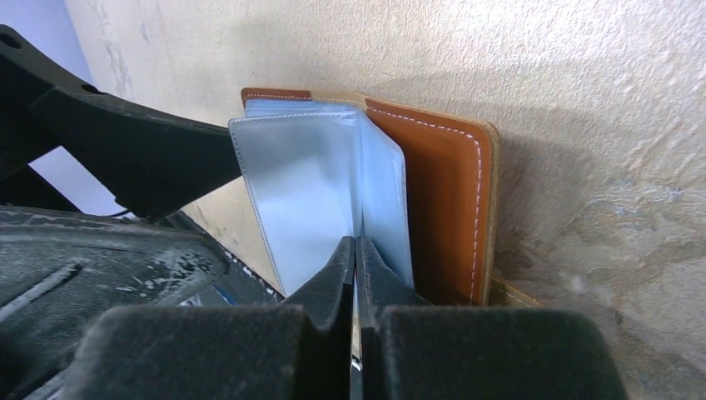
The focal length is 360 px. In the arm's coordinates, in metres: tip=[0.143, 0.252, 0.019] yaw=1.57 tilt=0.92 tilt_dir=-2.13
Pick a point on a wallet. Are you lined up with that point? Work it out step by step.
Wallet: pixel (339, 150)
Going straight down, the gripper lands at: (376, 233)
Offset right in the image ≈ -0.009 m
Offset up in the image ≈ 0.037 m
Image right, in the arm's axes = (cos(yaw), sin(yaw)) = (cos(1.57), sin(1.57)) = (0.001, 1.000)
Image up, in the arm's axes = (-sin(yaw), cos(yaw)) = (-1.000, 0.001)
Move = offset right · image right + offset up · image up = -0.009 · (0.001, 1.000) + 0.037 · (-1.000, 0.001) = (-0.037, -0.009) m
Target = tip + move = (0.143, 0.252) + (-0.037, -0.009) = (0.106, 0.243) m
Length of the move = √((-0.037)² + (-0.009)²) = 0.038 m
Lined up (within 0.02 m)? 0.038 ≥ 0.02, so no
